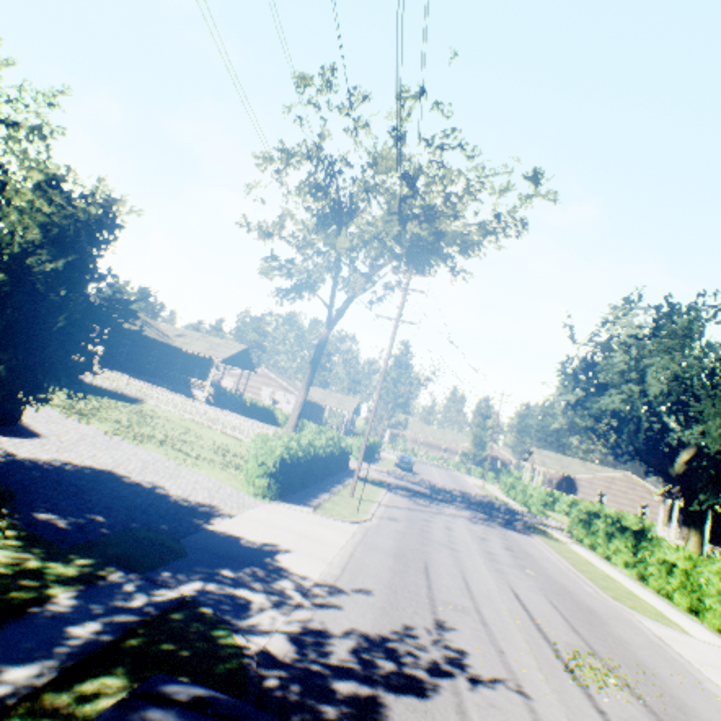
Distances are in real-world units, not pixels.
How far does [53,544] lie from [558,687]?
31.3 ft

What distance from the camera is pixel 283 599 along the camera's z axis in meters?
10.5

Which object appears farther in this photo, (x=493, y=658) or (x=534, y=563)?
(x=534, y=563)

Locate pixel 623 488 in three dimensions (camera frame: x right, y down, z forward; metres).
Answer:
(32.91, 15.60, 68.47)

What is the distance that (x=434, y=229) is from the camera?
30.2 meters

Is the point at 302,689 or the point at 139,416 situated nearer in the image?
the point at 302,689

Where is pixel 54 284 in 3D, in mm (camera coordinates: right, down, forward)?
(-4845, -1226, 8039)

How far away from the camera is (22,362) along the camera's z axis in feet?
27.8

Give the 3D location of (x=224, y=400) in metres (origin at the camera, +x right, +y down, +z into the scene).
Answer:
(-13.80, 3.76, 52.89)

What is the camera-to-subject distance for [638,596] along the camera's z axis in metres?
21.9

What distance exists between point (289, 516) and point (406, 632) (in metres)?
7.77

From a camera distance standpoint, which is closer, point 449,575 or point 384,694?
point 384,694

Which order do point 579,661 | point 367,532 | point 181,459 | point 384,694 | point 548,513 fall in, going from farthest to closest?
1. point 548,513
2. point 181,459
3. point 367,532
4. point 579,661
5. point 384,694

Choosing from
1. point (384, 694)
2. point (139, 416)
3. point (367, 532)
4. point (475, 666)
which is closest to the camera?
point (384, 694)

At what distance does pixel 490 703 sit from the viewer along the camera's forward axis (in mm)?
8807

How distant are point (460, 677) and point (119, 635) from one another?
559cm

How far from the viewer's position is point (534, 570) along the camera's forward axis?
2150 cm

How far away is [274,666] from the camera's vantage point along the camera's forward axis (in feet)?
25.9

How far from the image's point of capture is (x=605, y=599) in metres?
19.8

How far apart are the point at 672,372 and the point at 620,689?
1589cm

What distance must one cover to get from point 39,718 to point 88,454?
1211 cm

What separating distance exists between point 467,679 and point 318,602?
3.04 metres

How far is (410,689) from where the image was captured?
8.48 meters
